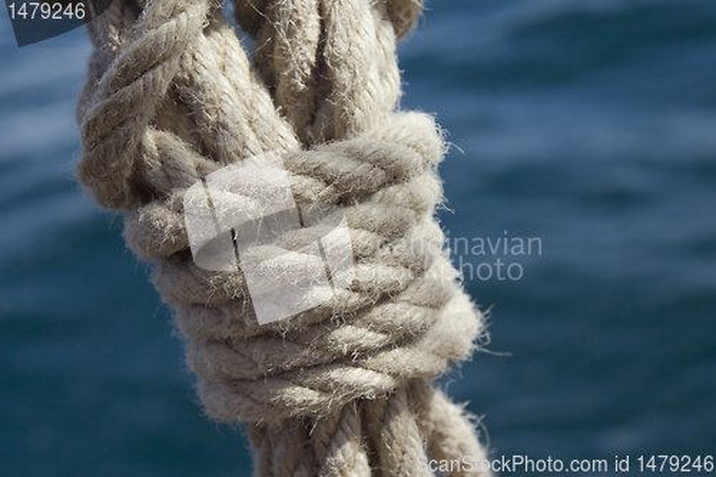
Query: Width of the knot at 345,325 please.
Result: 8.5 cm
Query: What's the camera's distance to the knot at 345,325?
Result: 28.8 cm
